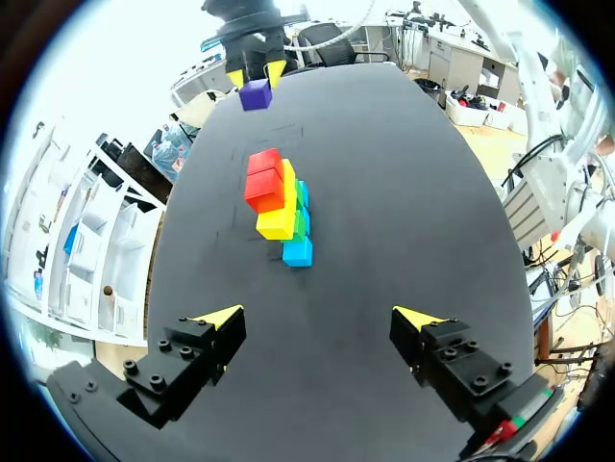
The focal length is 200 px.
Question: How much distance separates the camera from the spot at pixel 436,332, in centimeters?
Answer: 6.4 centimeters

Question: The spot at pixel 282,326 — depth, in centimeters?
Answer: 23.7 centimeters

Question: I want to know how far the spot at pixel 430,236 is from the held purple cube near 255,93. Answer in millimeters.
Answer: 282 millimeters

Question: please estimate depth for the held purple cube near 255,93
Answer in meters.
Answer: 0.177 meters

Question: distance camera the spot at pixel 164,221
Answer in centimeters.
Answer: 36.9 centimeters

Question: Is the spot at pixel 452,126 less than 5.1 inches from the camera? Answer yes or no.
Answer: No

